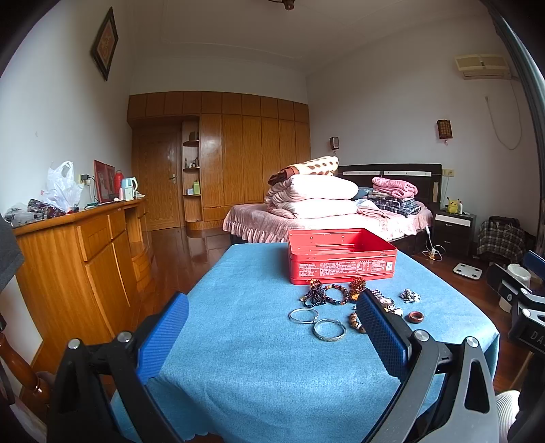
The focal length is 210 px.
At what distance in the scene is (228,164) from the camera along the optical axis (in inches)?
139.26

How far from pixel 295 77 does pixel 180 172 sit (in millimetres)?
3210

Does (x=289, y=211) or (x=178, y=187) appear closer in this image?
(x=289, y=211)

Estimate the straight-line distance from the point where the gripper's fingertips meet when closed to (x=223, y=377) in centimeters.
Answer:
16.4

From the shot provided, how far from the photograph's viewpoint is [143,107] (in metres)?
2.625

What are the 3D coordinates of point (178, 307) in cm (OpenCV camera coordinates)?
(-4.6, 3.7, 9.2)

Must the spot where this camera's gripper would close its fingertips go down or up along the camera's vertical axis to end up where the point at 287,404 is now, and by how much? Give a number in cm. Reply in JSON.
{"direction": "down", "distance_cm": 15.7}

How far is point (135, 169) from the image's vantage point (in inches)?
128.31

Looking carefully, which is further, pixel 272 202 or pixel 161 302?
pixel 272 202

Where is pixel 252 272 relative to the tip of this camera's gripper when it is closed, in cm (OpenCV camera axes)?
(-4.9, 6.2, 37.6)

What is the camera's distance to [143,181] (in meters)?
3.388

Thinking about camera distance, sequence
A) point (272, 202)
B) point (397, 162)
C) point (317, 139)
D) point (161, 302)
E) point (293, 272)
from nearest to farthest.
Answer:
point (293, 272) < point (161, 302) < point (272, 202) < point (397, 162) < point (317, 139)

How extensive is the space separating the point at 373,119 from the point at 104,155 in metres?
3.834

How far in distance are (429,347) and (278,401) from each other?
0.653 ft

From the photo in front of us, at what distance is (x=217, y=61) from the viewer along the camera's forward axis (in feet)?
9.676

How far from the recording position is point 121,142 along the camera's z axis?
2.452 meters

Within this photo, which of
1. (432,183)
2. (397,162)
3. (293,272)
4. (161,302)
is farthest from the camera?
(397,162)

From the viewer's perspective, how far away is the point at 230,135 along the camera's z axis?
344.5 cm

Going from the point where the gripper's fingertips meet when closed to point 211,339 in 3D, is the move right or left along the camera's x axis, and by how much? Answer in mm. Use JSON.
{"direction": "left", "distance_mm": 89}

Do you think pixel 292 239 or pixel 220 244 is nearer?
pixel 292 239

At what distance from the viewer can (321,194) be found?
1.498m

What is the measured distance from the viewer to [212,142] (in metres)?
3.332

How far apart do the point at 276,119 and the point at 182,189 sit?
2307 mm

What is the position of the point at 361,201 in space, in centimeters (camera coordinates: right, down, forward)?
(87.7, -30.8, 192.9)

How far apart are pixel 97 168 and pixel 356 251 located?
2.363 m

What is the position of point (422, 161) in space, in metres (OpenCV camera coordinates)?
(1.980, -0.935, 2.137)

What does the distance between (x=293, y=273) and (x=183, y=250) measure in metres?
2.371
